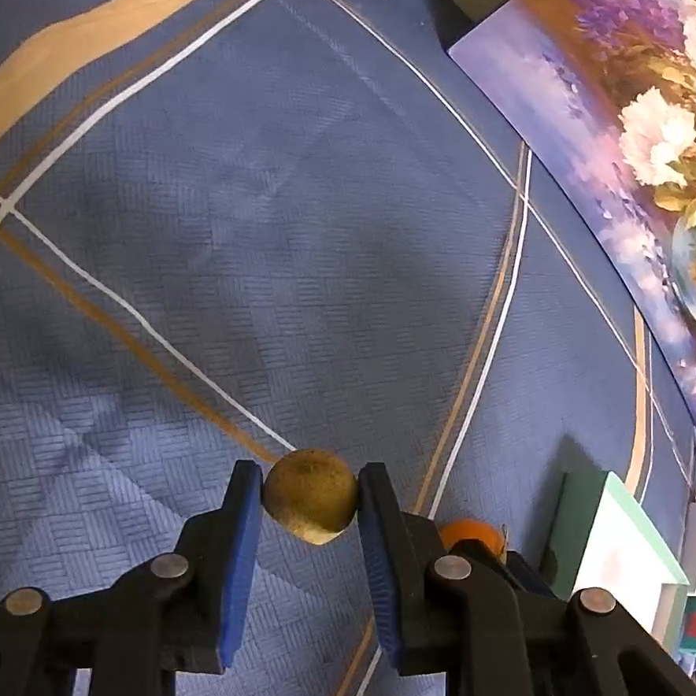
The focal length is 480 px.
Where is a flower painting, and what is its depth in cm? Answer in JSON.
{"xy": [665, 75], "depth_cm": 23.1}
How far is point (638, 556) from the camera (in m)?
0.310
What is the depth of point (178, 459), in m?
0.142
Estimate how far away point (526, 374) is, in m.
0.247
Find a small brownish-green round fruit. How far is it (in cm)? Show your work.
Location: (311, 487)
Opposite edges: (274, 464), (350, 521)
Size in the image = √((350 - 274)² + (521 - 464)²) = 95 px
Real size ≈ 2.2 cm
Depth = focal length · real size / size in the image = 480 · 2.2 / 95 = 11.1 cm
